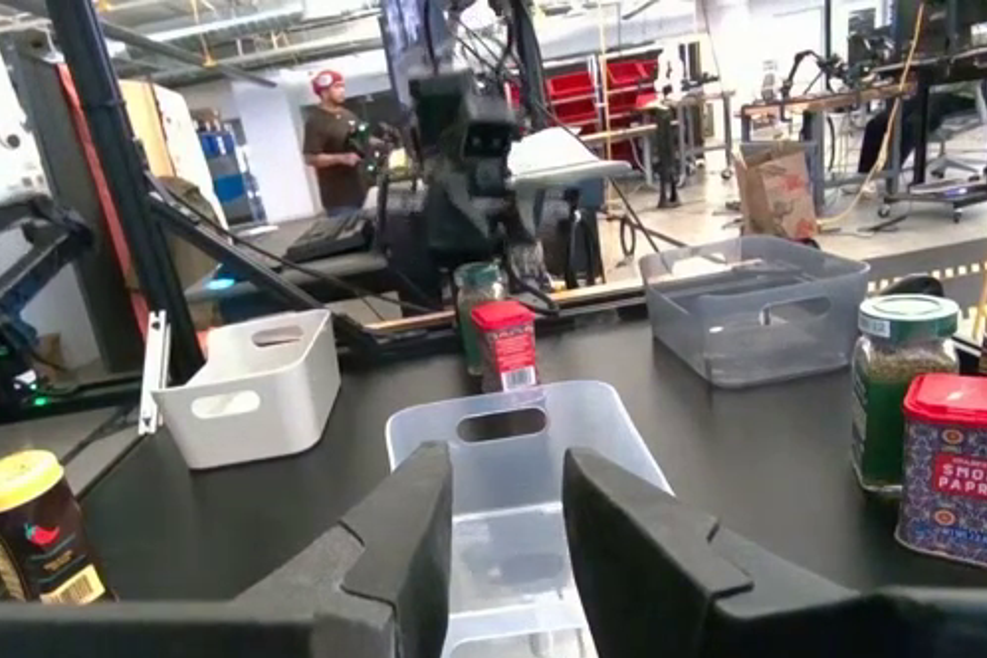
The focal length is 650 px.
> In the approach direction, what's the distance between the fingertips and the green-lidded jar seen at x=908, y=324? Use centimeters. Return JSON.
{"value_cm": 22.9}
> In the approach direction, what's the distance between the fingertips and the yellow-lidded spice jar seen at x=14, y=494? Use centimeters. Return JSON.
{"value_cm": 19.9}
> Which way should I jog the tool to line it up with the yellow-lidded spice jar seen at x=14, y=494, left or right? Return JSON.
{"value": "left"}
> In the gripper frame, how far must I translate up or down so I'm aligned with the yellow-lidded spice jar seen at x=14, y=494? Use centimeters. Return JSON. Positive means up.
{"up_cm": -13.2}
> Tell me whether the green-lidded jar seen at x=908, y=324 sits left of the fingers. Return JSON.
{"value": false}
